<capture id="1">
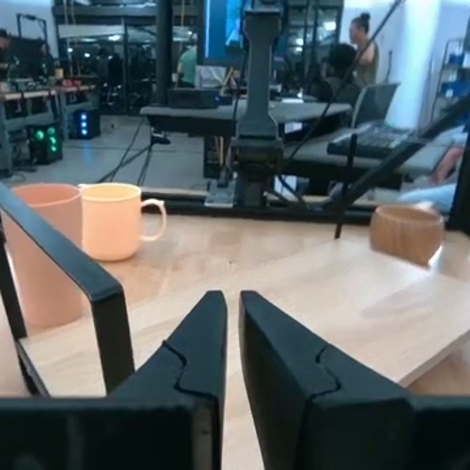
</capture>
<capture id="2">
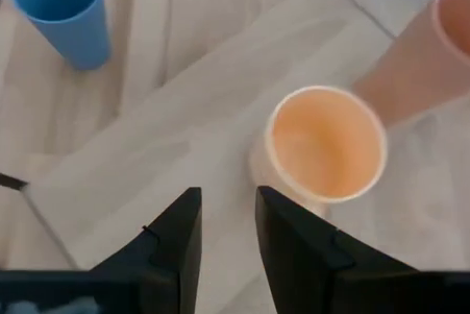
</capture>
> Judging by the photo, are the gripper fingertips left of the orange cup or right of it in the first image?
Right
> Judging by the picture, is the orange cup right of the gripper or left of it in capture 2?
Right
